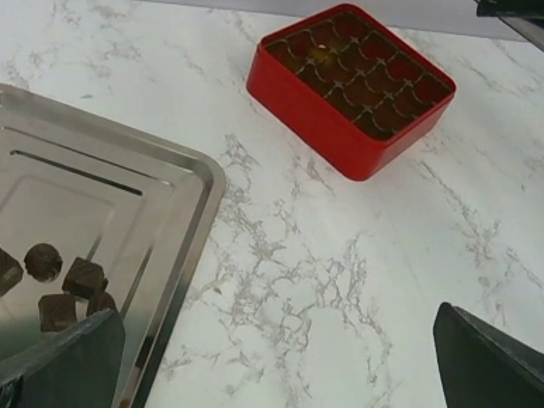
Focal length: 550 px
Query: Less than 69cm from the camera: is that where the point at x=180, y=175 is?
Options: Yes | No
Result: Yes
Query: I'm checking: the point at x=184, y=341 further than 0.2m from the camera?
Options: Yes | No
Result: Yes
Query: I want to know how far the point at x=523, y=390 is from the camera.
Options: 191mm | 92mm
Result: 92mm
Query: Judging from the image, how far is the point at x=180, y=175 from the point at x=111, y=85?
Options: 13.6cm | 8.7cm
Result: 13.6cm
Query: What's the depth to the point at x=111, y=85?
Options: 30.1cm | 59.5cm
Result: 59.5cm
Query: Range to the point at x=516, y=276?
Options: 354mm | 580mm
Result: 580mm
